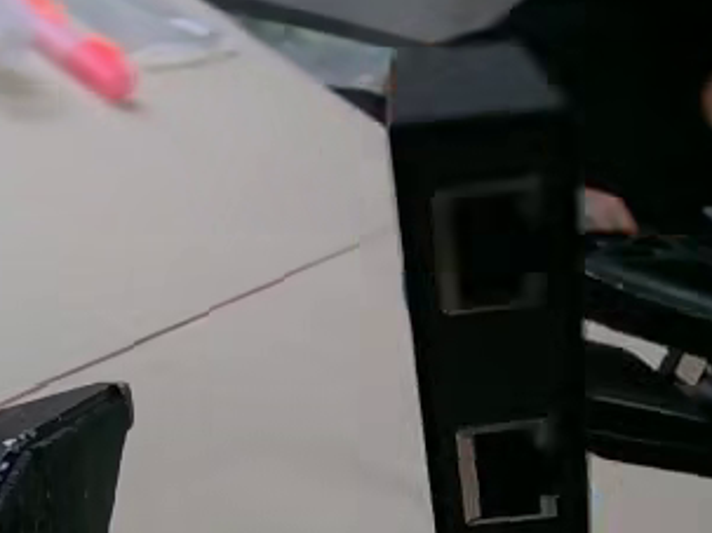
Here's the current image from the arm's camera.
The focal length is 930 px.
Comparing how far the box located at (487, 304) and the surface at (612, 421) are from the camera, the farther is the surface at (612, 421).
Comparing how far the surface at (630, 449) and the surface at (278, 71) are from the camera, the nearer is the surface at (630, 449).
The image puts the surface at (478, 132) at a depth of 9.7 centimeters.
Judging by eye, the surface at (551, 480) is 11.3 centimeters from the camera.
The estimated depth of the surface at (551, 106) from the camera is 9.8 centimeters.
